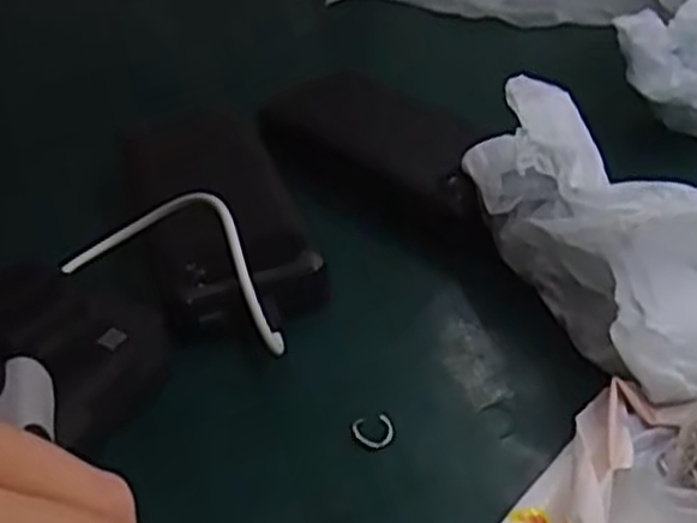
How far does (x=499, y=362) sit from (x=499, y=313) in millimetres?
28

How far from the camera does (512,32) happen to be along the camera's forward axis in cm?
63.0

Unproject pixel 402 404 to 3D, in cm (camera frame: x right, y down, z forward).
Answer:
(2.1, 5.6, 35.7)

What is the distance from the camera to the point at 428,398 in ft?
1.18

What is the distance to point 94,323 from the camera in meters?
0.35

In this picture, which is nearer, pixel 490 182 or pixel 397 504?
pixel 397 504

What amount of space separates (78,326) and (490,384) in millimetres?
162

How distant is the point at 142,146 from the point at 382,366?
633mm

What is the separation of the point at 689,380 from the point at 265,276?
177 millimetres

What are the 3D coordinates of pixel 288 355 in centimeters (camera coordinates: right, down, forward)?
(-2.4, 3.8, 37.1)

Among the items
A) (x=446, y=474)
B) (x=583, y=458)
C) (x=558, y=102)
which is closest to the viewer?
(x=583, y=458)

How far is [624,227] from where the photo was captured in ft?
1.06

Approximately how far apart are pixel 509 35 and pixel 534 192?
266 millimetres

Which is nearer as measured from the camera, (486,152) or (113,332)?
(113,332)

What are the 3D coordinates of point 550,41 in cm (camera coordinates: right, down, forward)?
(13.6, -14.8, 61.0)

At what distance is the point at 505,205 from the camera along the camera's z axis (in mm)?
399

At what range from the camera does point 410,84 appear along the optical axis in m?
0.62

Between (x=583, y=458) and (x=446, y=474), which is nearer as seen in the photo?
(x=583, y=458)

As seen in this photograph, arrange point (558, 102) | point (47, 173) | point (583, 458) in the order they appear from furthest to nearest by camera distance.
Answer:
point (47, 173) → point (558, 102) → point (583, 458)

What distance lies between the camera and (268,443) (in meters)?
0.35

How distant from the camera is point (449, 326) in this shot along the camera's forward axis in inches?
15.11

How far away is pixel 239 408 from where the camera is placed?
357mm

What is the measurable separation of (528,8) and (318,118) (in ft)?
0.57
